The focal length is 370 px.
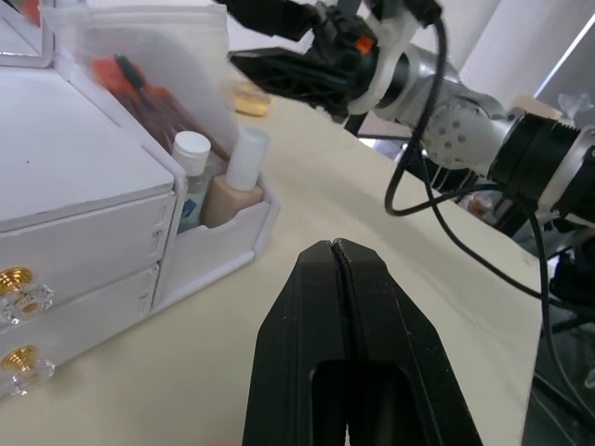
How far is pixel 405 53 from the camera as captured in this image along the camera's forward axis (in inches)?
10.54

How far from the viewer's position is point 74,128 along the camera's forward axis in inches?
7.46

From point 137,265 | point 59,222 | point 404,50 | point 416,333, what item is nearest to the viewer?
point 416,333

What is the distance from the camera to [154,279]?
223 millimetres

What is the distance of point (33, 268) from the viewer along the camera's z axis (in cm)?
14.9

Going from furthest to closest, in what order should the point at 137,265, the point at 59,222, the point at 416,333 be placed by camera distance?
the point at 137,265, the point at 59,222, the point at 416,333

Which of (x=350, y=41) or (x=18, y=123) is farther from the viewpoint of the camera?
(x=350, y=41)

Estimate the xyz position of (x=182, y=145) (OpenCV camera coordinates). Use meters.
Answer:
(-0.069, -0.044, 0.228)

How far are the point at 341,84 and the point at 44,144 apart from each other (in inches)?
7.16

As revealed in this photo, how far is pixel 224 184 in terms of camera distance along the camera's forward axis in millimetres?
279

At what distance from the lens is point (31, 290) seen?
0.500 ft

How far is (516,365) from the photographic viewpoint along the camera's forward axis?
0.35 m

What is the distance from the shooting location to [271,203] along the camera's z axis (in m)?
0.30

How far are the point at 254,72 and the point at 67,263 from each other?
0.532 ft

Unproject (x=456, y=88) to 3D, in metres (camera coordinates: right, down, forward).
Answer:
(0.123, -0.097, 0.276)

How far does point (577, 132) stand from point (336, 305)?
28.3 centimetres

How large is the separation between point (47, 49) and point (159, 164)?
0.355ft

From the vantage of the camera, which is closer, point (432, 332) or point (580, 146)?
point (432, 332)

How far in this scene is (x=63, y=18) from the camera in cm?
21.2

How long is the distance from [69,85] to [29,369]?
0.16 meters

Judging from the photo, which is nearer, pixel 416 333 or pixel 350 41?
pixel 416 333

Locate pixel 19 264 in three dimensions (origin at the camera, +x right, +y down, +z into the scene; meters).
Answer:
(-0.108, 0.019, 0.142)

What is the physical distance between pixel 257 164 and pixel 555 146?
0.21m
